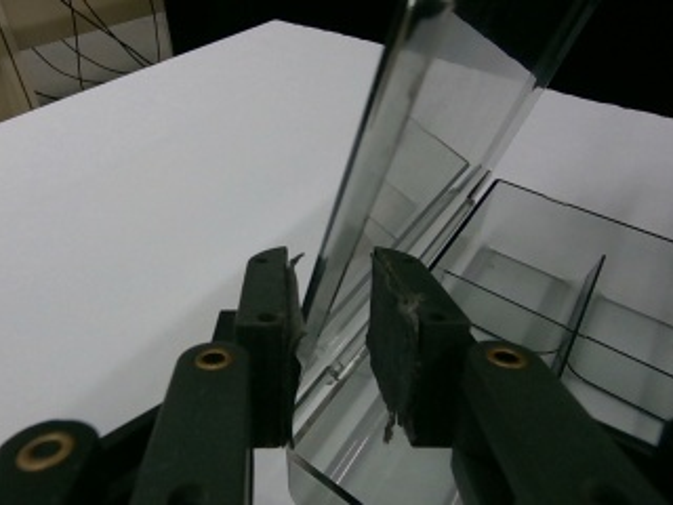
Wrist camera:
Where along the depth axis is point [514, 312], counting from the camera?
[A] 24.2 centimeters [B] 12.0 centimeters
[A] 24.2 centimeters
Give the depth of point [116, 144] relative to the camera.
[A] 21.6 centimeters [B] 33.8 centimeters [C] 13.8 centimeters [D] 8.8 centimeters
[B] 33.8 centimeters
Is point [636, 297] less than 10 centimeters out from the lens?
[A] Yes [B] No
[B] No
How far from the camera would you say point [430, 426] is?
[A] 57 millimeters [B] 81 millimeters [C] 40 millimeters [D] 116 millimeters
[B] 81 millimeters
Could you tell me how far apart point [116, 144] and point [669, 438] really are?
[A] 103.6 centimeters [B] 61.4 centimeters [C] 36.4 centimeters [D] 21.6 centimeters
[C] 36.4 centimeters
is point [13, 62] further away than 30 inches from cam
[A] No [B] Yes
[B] Yes
